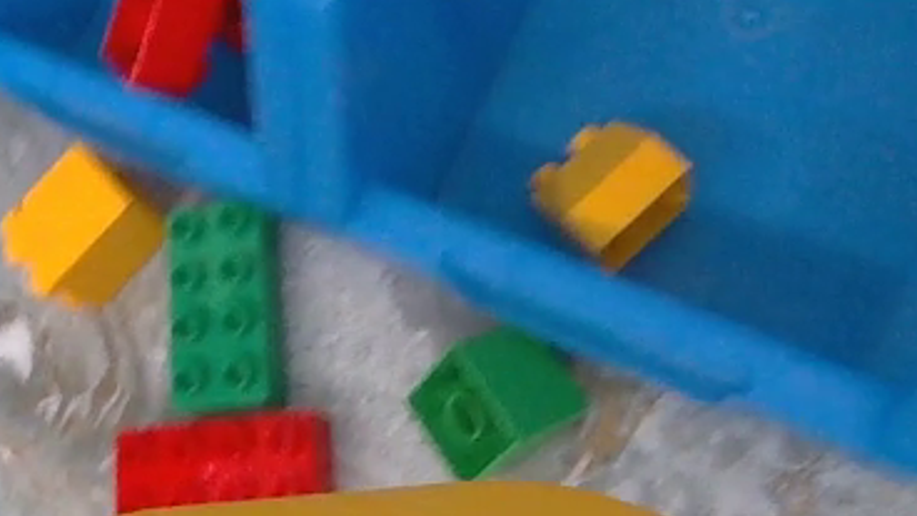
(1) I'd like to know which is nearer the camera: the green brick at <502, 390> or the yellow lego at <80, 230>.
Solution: The green brick.
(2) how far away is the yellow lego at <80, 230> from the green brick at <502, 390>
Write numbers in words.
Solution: Fourteen centimetres.
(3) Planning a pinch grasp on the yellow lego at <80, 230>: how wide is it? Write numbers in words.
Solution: Four centimetres.
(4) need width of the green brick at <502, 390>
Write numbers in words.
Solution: Four centimetres.
